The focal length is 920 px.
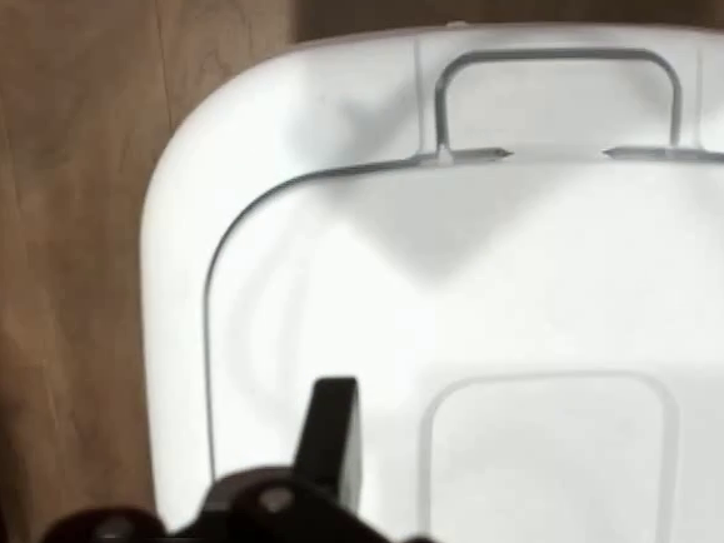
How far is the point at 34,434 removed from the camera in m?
1.01

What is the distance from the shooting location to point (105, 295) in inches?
38.09

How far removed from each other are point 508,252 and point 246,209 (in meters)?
0.10

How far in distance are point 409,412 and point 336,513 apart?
0.799ft

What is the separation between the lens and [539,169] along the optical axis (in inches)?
12.99

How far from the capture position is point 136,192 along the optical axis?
93.9 cm

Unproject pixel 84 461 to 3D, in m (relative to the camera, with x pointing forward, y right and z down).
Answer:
(1.020, -0.301, 0.208)

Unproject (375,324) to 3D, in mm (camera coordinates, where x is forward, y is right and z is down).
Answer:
(343, 5, 20)

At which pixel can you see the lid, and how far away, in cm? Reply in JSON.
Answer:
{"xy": [535, 268], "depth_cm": 33.7}

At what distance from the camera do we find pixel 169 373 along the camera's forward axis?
0.36m

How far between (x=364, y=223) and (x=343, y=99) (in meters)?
0.04

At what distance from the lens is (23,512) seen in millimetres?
1036

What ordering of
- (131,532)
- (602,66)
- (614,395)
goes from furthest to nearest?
(614,395) → (602,66) → (131,532)

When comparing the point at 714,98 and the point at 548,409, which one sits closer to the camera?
the point at 714,98

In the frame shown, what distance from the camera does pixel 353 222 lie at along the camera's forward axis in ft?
1.09

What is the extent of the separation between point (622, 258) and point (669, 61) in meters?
0.07

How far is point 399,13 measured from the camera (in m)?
0.89
